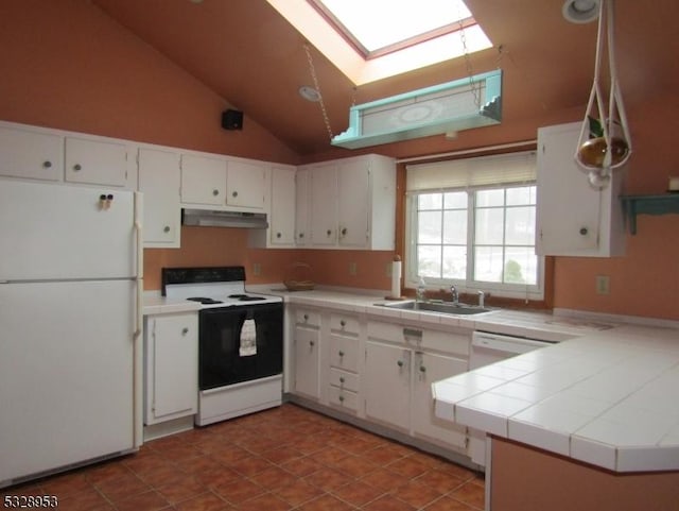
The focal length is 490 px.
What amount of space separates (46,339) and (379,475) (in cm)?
203

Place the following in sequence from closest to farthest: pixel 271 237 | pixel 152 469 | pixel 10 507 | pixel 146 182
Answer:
pixel 10 507 < pixel 152 469 < pixel 146 182 < pixel 271 237

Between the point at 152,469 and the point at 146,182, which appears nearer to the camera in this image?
the point at 152,469

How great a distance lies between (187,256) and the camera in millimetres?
4074

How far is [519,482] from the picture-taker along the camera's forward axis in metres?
1.47

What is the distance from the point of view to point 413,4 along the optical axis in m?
3.05

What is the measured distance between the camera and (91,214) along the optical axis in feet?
9.25

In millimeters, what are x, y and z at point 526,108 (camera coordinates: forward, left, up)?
(3191, -1213, 949)

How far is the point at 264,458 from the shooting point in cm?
310

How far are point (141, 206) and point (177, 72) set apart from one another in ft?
5.00

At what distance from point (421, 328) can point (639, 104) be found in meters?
1.80

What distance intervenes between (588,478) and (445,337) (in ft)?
5.57

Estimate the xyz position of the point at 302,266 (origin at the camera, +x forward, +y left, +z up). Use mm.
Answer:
(4910, 365, -106)

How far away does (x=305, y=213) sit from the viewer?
4.44 meters

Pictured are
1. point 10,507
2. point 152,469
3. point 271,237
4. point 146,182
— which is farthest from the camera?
point 271,237

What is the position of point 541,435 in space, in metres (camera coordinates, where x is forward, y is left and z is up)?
(1.18, -0.48, -0.43)

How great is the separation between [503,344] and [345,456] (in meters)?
1.25

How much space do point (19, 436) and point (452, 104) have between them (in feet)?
9.33

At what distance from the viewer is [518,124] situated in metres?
3.32

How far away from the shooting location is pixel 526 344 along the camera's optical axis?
260 cm

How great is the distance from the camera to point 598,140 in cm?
168

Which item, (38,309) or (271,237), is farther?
(271,237)
